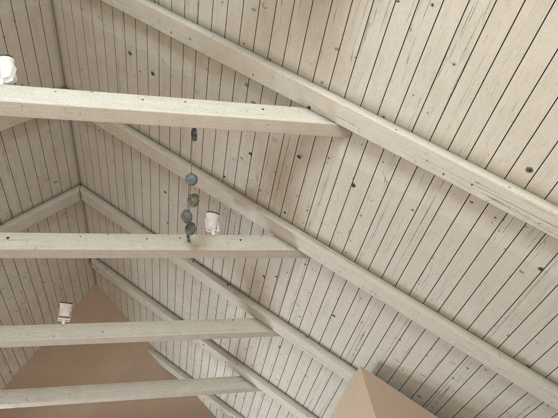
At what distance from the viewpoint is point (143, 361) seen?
343 cm

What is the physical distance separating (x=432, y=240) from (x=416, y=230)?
0.06 metres

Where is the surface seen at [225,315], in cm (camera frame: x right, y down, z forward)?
(-30, 59, 269)

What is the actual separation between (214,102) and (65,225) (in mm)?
1764

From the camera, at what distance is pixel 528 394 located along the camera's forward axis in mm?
1750

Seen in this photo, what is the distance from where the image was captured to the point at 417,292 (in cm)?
183

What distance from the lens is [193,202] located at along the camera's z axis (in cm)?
169

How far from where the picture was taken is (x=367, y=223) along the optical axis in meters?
1.81

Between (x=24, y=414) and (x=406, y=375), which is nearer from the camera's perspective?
(x=406, y=375)

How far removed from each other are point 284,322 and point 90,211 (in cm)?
141

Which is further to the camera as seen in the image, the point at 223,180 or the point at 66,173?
the point at 66,173

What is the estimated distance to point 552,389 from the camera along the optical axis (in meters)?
1.64

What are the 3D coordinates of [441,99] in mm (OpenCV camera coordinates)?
(464, -310, 1454)

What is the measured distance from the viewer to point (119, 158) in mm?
2523

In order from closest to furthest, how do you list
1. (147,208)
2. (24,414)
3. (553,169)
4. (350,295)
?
(553,169) → (350,295) → (147,208) → (24,414)

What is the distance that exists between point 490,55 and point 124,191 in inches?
76.0

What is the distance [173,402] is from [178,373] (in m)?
0.26

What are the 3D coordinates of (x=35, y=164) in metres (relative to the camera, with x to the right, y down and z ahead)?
(-1.24, -0.23, 2.55)

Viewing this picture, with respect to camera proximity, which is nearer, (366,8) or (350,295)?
(366,8)

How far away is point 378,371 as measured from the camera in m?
2.18

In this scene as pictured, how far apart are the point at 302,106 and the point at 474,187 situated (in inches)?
25.1

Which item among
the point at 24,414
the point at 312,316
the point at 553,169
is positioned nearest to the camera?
the point at 553,169

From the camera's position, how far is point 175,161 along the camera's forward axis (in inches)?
87.1
